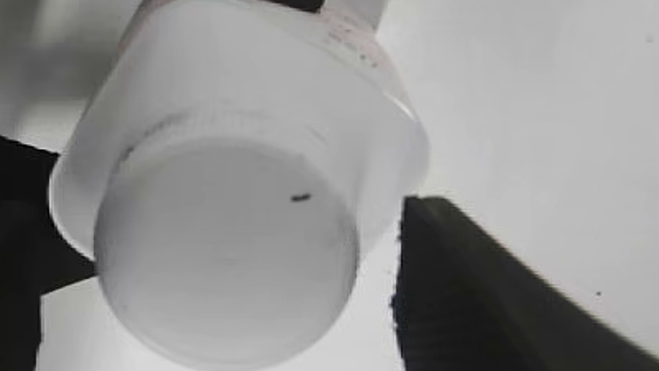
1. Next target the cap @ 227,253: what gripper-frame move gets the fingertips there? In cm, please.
0.1 cm right; 0.7 cm up; 0.8 cm back
